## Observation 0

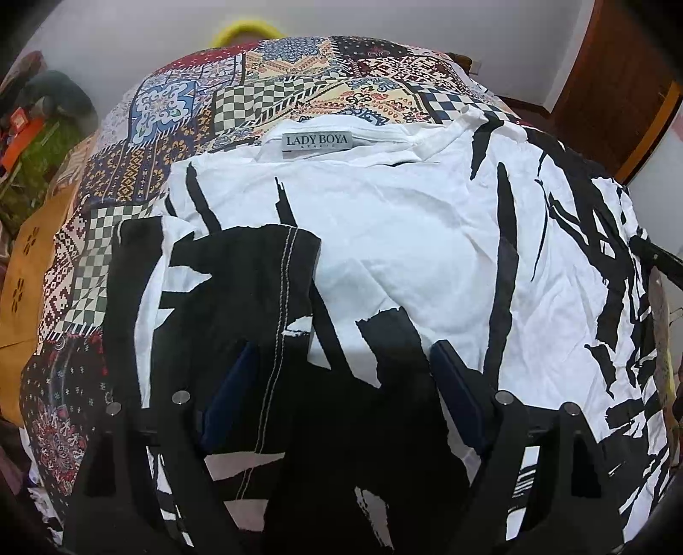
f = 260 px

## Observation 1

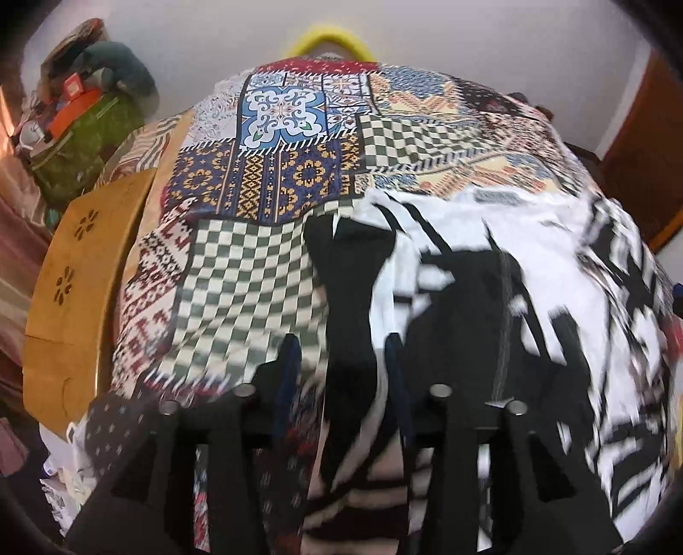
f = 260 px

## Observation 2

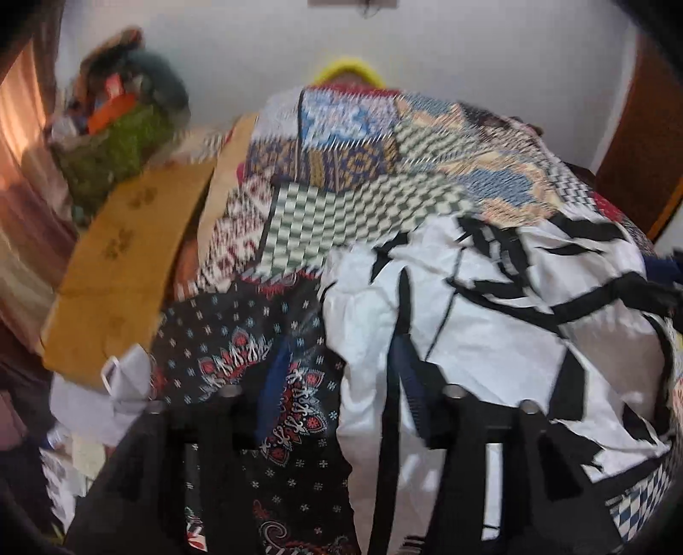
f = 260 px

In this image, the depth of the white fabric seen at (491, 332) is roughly 15.0 centimetres.
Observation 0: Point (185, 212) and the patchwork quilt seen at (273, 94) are 25.6 centimetres apart.
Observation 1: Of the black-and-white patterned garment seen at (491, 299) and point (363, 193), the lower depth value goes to the black-and-white patterned garment seen at (491, 299).
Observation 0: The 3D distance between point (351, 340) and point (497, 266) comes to 7.8 centimetres.
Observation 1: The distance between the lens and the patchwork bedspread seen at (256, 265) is 27.2 centimetres.
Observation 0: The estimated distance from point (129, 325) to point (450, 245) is 17.3 centimetres.
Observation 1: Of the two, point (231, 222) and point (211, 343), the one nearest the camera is point (211, 343).
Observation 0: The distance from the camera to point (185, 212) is 14.0 centimetres.
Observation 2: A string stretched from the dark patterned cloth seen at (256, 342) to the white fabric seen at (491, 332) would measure 17.2 centimetres.
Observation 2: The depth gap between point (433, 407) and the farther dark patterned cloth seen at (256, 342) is 12.3 centimetres.
